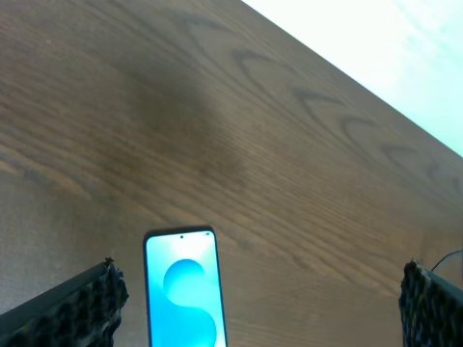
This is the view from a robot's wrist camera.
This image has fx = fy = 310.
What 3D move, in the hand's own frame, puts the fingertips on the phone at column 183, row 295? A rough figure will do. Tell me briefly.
About 0.08 m left, 0.17 m down and 0.15 m forward.
